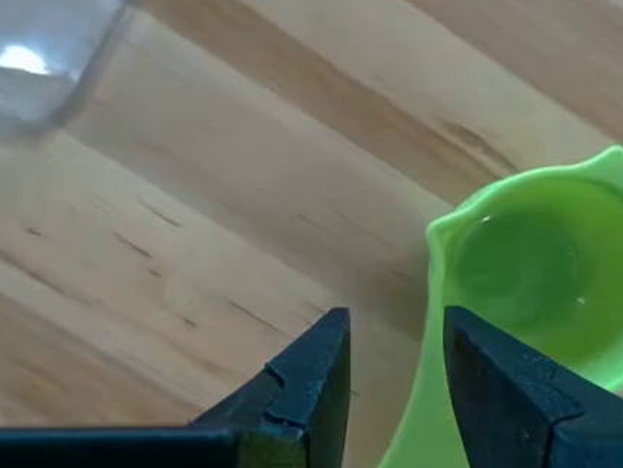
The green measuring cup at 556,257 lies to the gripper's right.
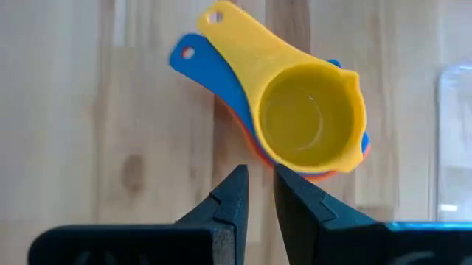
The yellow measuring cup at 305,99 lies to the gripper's right.
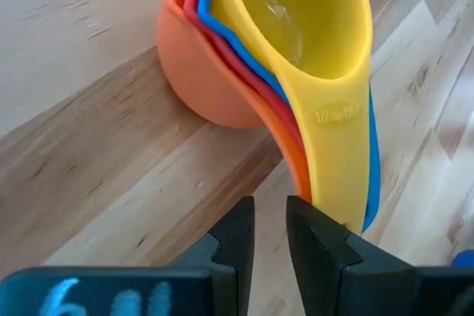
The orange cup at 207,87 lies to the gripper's left.
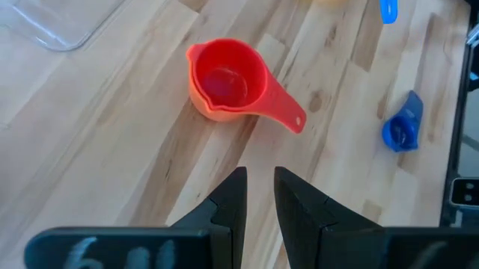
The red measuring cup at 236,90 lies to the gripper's left.
